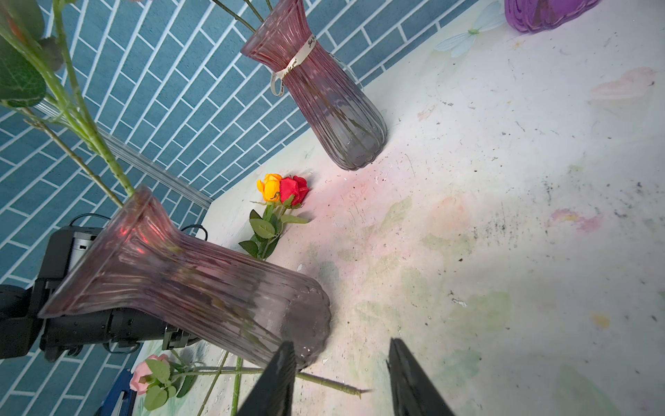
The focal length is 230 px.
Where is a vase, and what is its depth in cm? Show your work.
Location: (246, 304)
Opposite edges: (88, 251), (329, 304)
Apparent size = √((329 - 88)² + (304 - 251)²) = 247 px
Actual size ≈ 20.6 cm
Depth = focal length · actual size / apparent size = 230 · 20.6 / 247 = 19.2 cm
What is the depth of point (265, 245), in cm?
44.4
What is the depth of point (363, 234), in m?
0.313
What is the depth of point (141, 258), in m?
0.159
